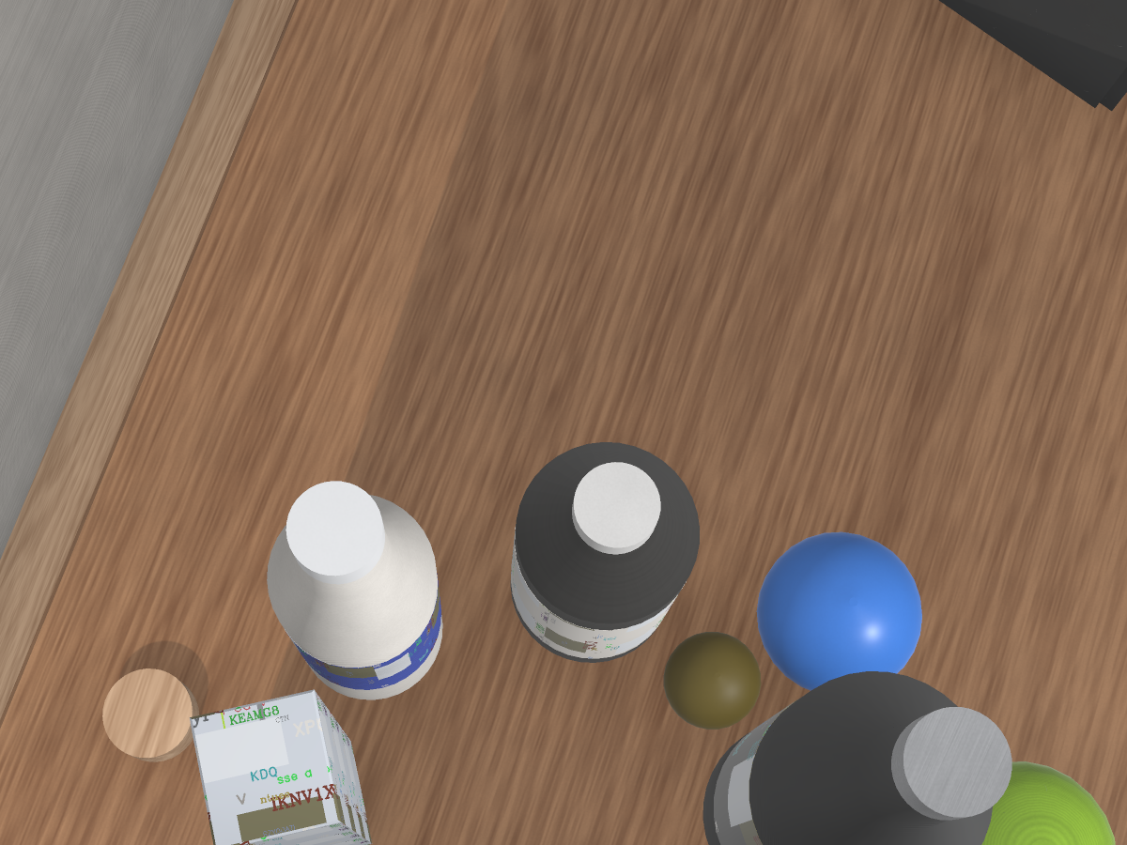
Operator: depth of the bottle at <861, 770>
Robot: 626 mm.
Operator: From the camera, how far is the spot at <1090, 70>?
Robot: 915 mm.
Operator: I'd like the distance from the camera to the cylinder at <149, 714>.
Robot: 838 mm.
Operator: How far does the ball at <712, 680> lie from the point of view of this shot?
Robot: 833 mm.
Operator: What distance separates the spot at <629, 298> from the camera?
Robot: 910 mm.
Operator: From the camera, how far is the spot at <615, 672>?
Robot: 872 mm.
